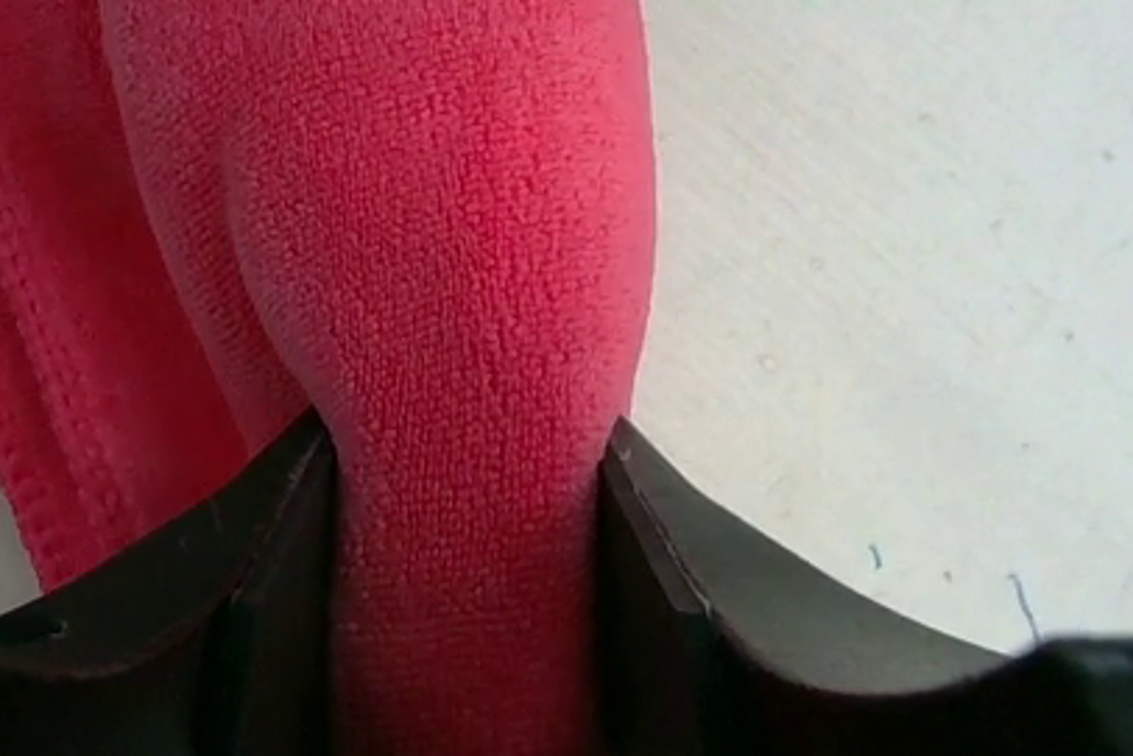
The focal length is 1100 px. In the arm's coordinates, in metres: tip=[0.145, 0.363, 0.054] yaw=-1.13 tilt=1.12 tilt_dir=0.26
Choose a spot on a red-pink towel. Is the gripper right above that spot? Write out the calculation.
Red-pink towel: at (369, 87)
Where the gripper would land: (464, 431)
Error right in the picture ≈ -0.024 m
Error up in the picture ≈ 0.032 m
Picture right, in the arm's axes = (cos(yaw), sin(yaw)) = (cos(-1.13), sin(-1.13)) = (0.427, -0.904)
Picture up, in the arm's axes = (-sin(yaw), cos(yaw)) = (0.904, 0.427)
Move = error right * picture right + error up * picture up = -0.024 * (0.427, -0.904) + 0.032 * (0.904, 0.427) = (0.019, 0.035) m
Target = tip + move = (0.145, 0.363) + (0.019, 0.035) = (0.164, 0.398) m
Distance to move = sqrt(0.019^2 + 0.035^2) = 0.040 m
Lined up (within 0.02 m)? 0.040 >= 0.02, so no
